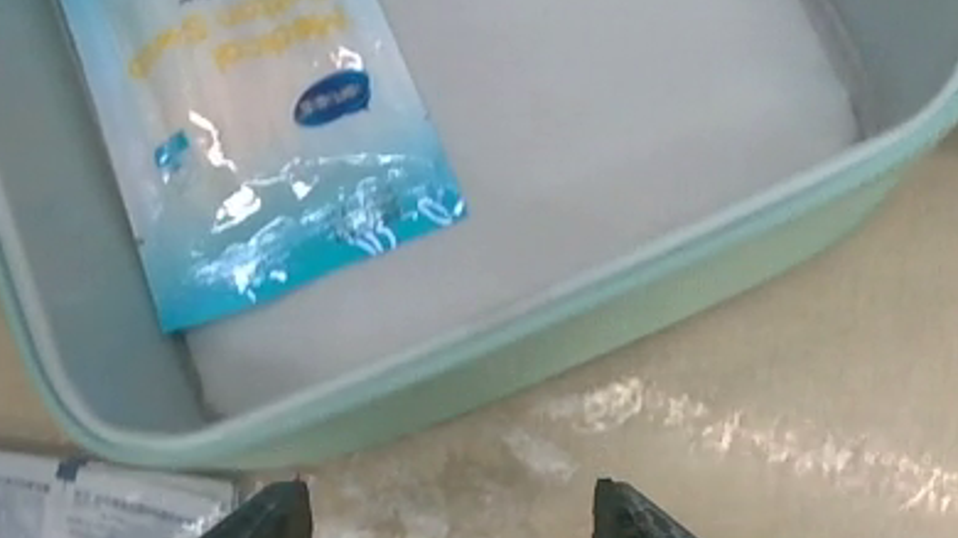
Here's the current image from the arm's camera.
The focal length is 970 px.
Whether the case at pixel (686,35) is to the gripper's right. Yes.
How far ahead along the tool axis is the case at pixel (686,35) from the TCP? 17.5 cm.
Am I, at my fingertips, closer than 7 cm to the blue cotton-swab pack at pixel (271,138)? No.
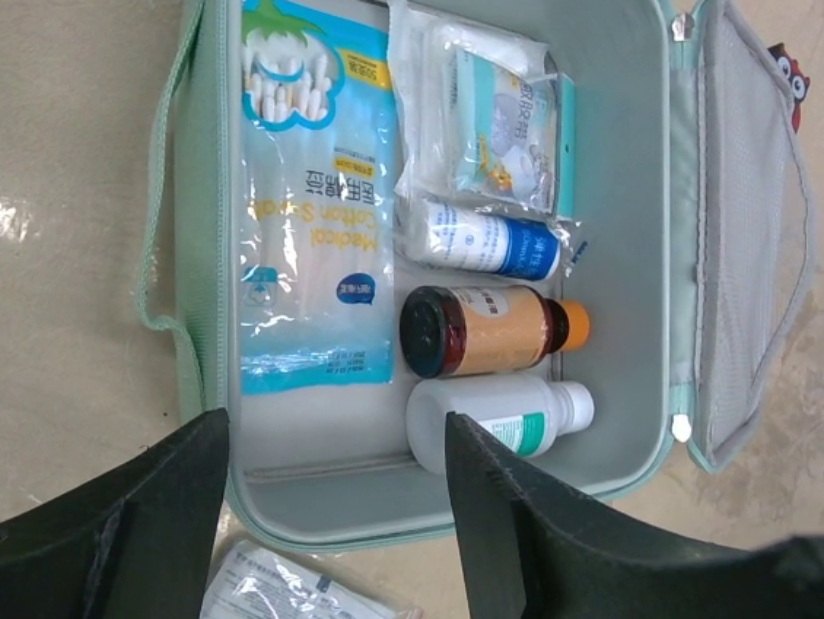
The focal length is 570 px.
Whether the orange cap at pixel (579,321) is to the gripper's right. Yes.
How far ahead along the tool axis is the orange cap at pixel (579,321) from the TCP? 12.6 cm.
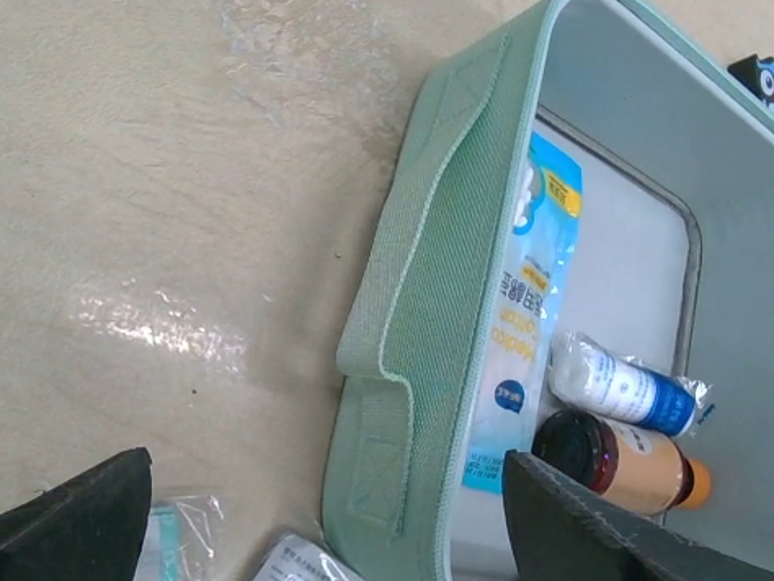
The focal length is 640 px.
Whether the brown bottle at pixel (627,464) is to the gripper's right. Yes.
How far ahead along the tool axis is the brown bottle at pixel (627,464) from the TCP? 7.6 cm.
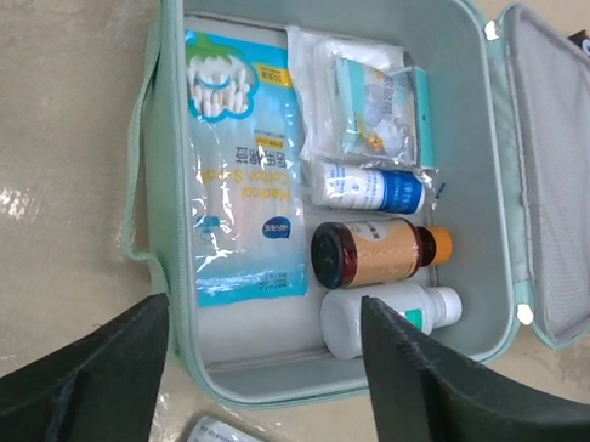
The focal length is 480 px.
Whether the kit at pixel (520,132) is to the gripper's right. Yes.
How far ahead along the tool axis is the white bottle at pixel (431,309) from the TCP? 9.4 cm.
